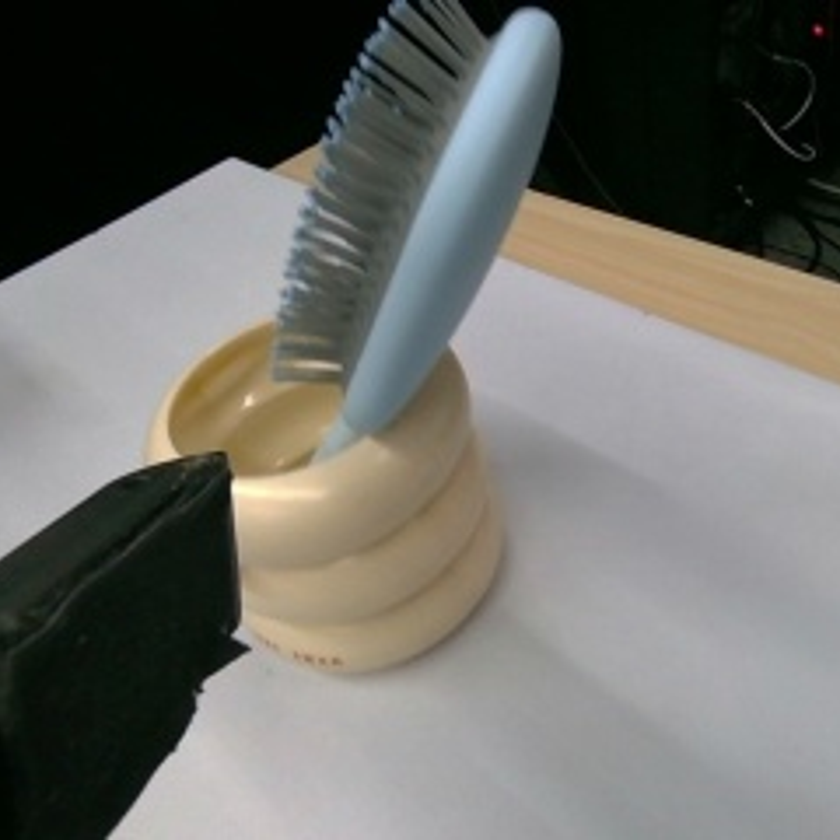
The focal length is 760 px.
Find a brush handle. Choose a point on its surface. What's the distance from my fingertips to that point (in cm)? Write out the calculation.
Where the fingertips would meet: at (591, 464), depth ≈ 11.2 cm
Brush handle: at (484, 173), depth ≈ 14.8 cm
Forward = object depth - fingertip depth = 14.8 - 11.2 = 3.6 cm
Right of the fingertips ≈ -1.8 cm
Down from the fingertips ≈ -5.5 cm
Distance = sqrt(forward^2 + right^2 + down^2) = sqrt(3.6^2 + (-1.8)^2 + (-5.5)^2) = 6.8 cm
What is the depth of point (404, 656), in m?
0.26
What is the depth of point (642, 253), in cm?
47.0
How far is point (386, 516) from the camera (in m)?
0.22
